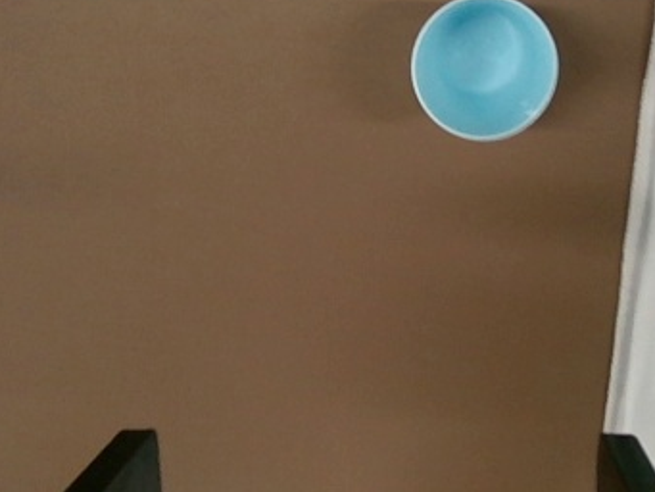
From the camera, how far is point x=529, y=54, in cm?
about 43.2 cm
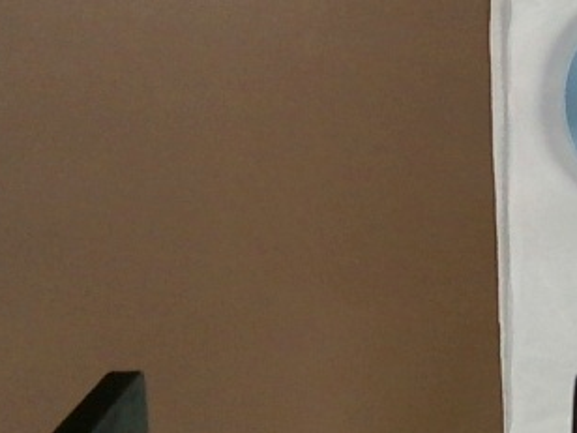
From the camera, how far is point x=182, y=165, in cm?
about 67.0 cm
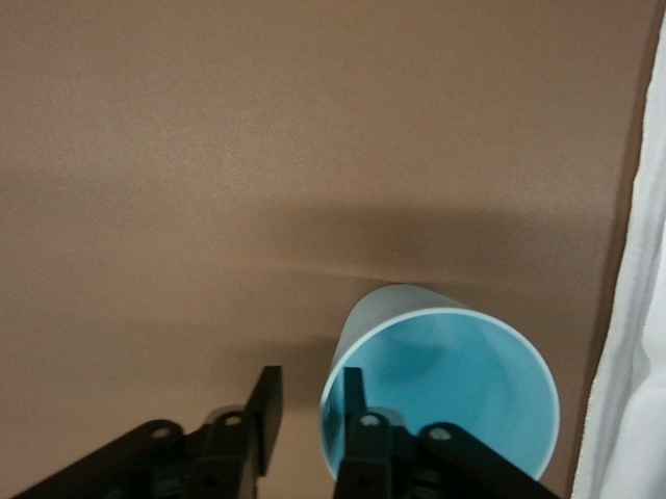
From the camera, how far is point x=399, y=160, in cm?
about 19.6 cm
